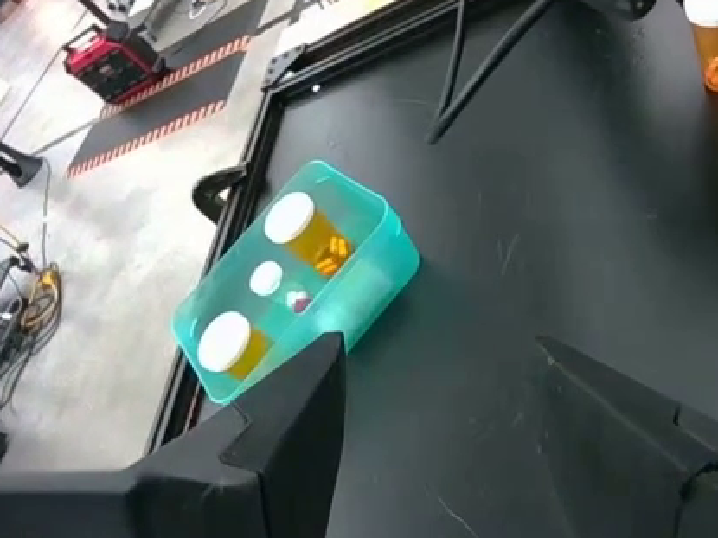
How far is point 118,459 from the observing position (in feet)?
6.27

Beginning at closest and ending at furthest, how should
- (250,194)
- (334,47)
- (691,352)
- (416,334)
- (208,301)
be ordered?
(691,352), (416,334), (208,301), (250,194), (334,47)

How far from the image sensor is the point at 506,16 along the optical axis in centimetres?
52.6

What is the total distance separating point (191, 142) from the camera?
9.144ft

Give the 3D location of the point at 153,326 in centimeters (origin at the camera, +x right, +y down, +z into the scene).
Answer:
(-78.8, 21.9, 219.5)

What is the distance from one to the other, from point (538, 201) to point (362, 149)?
210 mm

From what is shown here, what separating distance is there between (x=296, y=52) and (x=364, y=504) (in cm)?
55.1

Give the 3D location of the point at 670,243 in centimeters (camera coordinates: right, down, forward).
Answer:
(18.6, -1.5, 32.4)

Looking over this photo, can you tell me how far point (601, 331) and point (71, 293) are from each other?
9.290ft

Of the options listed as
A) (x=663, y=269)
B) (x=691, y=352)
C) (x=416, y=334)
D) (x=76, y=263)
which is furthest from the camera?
(x=76, y=263)

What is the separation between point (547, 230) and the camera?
0.38 meters

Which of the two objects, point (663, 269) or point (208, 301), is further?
point (208, 301)

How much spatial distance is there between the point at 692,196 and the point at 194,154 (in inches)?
102.94

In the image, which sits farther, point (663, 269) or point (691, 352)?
point (663, 269)

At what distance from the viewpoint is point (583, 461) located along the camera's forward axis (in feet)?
0.26

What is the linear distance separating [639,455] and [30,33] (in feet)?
18.83

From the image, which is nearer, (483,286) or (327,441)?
(327,441)

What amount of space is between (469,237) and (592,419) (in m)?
0.34

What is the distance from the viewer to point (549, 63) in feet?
1.51

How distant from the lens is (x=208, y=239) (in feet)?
7.45

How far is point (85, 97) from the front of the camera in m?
4.02

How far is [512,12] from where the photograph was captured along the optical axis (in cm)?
52.4

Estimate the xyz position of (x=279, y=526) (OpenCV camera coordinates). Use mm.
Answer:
(-9, 30, 65)
